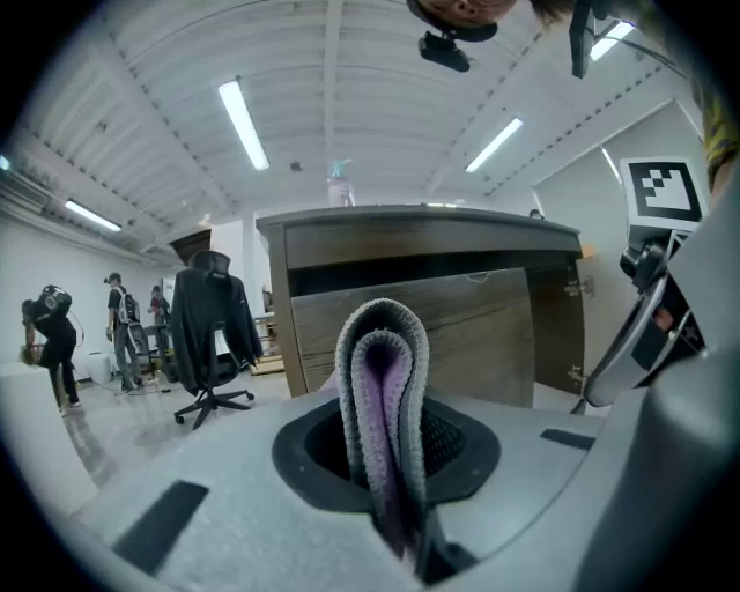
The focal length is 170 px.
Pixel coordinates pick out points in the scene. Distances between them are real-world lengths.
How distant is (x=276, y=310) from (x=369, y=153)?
3.02 m

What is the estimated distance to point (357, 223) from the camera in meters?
0.19

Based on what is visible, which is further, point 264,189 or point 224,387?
point 264,189

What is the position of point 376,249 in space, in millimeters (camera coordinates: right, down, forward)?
(-2, -52, 194)

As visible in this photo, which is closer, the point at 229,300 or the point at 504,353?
the point at 504,353

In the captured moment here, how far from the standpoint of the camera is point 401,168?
8.826 feet

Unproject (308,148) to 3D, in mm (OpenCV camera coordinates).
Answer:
(-981, -2043, 1924)

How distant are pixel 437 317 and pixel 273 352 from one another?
2752mm

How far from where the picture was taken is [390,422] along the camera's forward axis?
0.225ft

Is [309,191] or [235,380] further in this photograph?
[309,191]

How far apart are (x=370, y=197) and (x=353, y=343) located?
3.59 m

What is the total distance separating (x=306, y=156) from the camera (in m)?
2.06

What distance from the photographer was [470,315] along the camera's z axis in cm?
21.2

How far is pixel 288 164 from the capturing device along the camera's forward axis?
2.11 meters

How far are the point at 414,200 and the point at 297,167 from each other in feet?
7.69

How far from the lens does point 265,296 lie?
114.12 inches

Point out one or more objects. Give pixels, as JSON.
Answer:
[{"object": "cloth", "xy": [389, 415]}]

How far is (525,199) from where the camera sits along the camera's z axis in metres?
2.91
